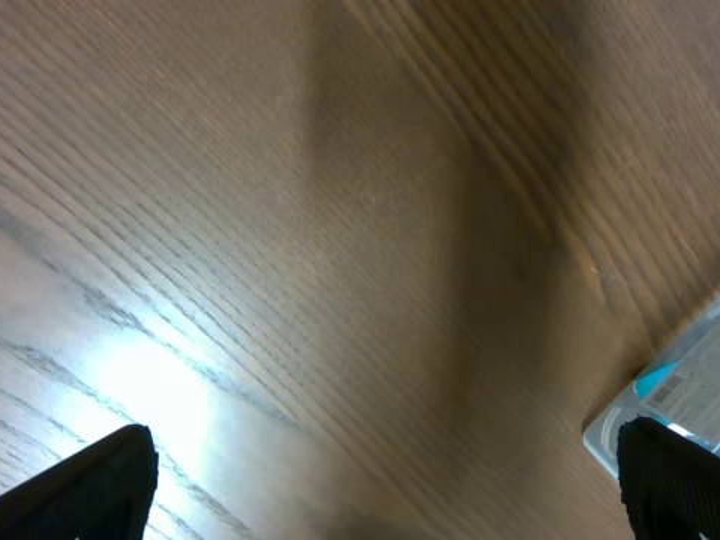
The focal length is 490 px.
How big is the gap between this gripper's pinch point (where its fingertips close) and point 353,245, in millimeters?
182

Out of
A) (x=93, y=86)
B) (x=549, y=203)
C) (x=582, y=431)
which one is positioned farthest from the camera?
(x=582, y=431)

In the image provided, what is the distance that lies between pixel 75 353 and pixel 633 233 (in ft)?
1.08

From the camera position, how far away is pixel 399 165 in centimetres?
26.7

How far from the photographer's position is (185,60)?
9.52 inches

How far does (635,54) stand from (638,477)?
28.1 centimetres

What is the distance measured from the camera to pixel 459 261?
28.2cm

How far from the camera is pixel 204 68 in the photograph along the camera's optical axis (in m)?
0.24

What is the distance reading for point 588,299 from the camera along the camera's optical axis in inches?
11.87

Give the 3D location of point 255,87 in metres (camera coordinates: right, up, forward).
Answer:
(-0.052, 0.091, 0.249)

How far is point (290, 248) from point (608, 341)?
0.21 m

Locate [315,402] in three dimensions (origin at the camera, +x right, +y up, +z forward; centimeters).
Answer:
(-2.5, -7.6, 28.3)

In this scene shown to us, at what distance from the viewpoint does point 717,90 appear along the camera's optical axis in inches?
11.49

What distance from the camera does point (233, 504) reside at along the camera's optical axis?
0.936 feet

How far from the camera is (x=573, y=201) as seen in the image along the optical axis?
28.8 cm

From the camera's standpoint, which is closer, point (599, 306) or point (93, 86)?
point (93, 86)

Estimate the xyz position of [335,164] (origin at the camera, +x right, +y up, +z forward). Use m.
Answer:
(-0.013, 0.056, 0.262)

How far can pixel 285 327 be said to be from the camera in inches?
10.72

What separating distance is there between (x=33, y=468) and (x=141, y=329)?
0.09 m

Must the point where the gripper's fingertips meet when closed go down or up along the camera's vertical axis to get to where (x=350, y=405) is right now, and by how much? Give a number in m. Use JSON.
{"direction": "down", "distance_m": 0.046}

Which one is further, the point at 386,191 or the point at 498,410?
the point at 498,410

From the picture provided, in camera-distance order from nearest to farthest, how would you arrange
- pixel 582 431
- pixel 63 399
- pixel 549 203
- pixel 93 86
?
pixel 93 86
pixel 63 399
pixel 549 203
pixel 582 431

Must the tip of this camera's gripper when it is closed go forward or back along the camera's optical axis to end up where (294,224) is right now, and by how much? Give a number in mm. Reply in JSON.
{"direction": "forward", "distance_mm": 169}

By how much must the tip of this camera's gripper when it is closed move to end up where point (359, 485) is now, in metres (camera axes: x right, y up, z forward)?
(-0.007, -0.097, 0.202)

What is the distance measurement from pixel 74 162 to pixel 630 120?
30.8 cm

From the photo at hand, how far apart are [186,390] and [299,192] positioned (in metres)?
0.12
